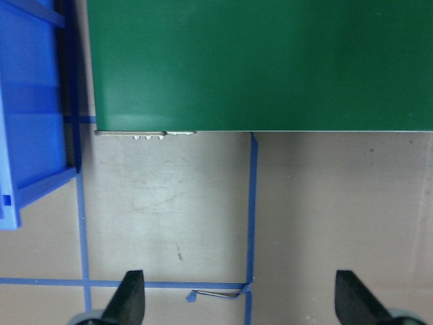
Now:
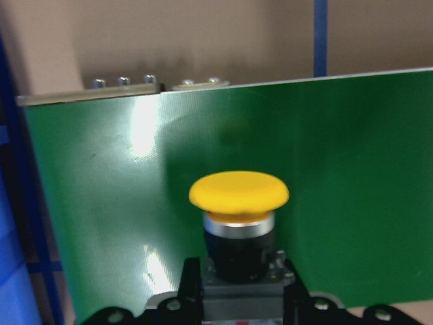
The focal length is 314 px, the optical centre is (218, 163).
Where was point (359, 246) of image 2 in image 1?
[269, 89]
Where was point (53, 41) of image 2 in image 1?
out of view
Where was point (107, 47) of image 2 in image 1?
out of view
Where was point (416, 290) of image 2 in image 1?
[303, 122]
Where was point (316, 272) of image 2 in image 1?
[242, 104]
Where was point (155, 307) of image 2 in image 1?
on the gripper
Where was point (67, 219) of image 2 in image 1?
[101, 55]
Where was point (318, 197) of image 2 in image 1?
[246, 55]
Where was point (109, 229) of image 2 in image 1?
[124, 63]
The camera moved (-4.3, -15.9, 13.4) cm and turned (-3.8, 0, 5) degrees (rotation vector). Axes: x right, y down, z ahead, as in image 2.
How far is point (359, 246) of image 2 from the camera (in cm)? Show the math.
Same point in image 1: (269, 89)
Lens distortion: small
Without the rotation = (269, 89) rotated by (3.8, 0, -5) degrees = (262, 62)
Disparity in y = 62 - 246 = -184 px
Pixels from centre = 62 - 163 = -101 px
Depth = (focal length * move down - pixels from centre * move ahead) / disparity = (314 * (-15.9) - (-101) * 13.4) / (-184) = (-4992.6 - (-1353.4)) / (-184) = -3639.2 / (-184) = 19.8 cm
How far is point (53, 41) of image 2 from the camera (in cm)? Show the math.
Same point in image 1: out of view, so can't triangulate
Estimated depth ≈ 23.0 cm
